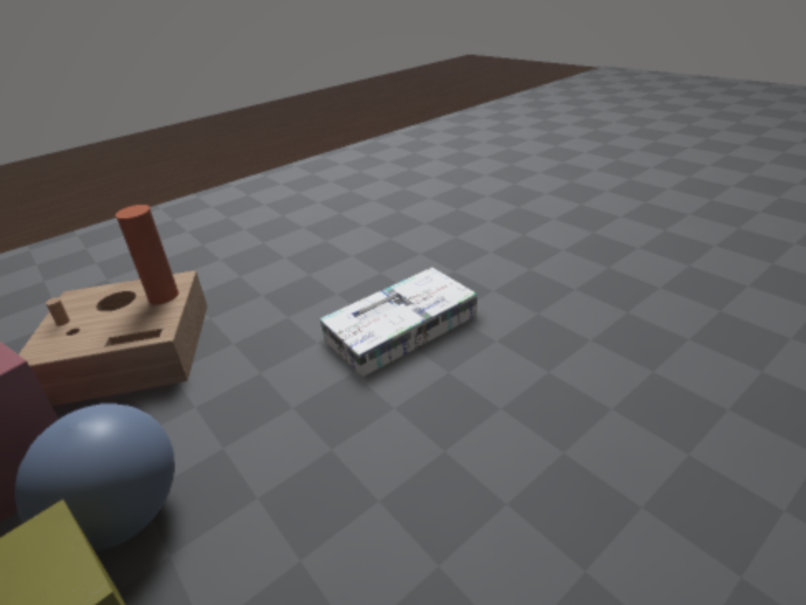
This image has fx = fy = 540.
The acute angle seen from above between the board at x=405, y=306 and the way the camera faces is 58 deg.
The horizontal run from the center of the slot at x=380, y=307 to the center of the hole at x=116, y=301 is 0.20 metres.
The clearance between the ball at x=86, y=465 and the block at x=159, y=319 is 0.07 metres.
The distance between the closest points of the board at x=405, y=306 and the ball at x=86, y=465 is 0.12 metres.
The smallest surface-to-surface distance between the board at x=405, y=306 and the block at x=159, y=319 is 0.09 metres.
